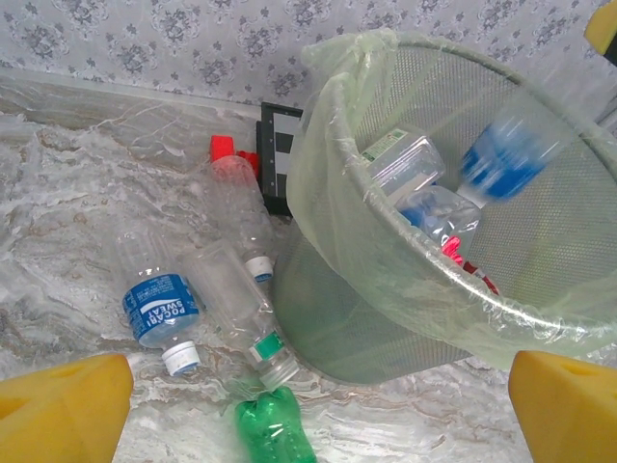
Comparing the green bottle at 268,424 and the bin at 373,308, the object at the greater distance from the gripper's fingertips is the green bottle.
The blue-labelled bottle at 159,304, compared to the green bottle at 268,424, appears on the left side in the image.
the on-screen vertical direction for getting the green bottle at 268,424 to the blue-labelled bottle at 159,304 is up
